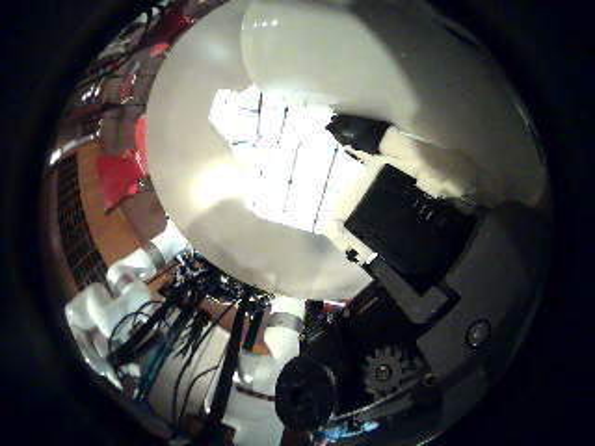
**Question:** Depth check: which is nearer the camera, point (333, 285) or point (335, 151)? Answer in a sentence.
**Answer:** Out of point (333, 285) and point (335, 151), closest to the camera is point (335, 151).

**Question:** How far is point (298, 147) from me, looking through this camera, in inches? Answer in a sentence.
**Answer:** Measured from the camera, point (298, 147) is 7.5 in away.

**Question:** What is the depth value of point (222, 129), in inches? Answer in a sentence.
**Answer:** The depth of point (222, 129) is 7.6 in.

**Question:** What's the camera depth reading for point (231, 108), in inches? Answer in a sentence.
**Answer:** From the lens, point (231, 108) is about 6.6 in away.

